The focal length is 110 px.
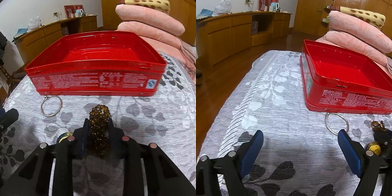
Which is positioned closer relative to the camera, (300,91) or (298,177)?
(298,177)

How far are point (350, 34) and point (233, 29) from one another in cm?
138.1

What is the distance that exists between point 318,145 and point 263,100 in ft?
0.386

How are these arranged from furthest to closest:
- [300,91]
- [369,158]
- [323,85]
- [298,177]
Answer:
[300,91], [323,85], [298,177], [369,158]

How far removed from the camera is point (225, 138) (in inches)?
5.00

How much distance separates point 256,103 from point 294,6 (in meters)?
4.036

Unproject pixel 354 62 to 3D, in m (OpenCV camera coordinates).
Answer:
(0.220, -0.134, 0.352)

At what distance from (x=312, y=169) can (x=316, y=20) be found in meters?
3.936

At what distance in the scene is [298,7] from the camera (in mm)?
2861

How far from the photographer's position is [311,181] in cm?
10.4

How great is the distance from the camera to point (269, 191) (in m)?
0.089

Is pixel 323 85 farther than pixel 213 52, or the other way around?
pixel 213 52

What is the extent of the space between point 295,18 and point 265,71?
4.008 metres

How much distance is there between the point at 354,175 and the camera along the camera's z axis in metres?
0.107

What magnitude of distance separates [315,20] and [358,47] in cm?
307.8

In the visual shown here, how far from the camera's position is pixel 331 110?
0.189m

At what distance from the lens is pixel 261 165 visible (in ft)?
0.366

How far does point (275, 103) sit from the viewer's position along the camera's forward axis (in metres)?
0.189

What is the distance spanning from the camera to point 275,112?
0.176 meters

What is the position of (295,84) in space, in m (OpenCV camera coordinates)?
(0.002, -0.030, 0.240)

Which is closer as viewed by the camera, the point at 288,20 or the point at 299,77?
the point at 299,77

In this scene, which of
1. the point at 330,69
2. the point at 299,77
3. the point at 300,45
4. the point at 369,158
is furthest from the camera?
the point at 300,45

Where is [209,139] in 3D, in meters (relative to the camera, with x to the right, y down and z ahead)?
(-0.126, 0.059, 0.119)
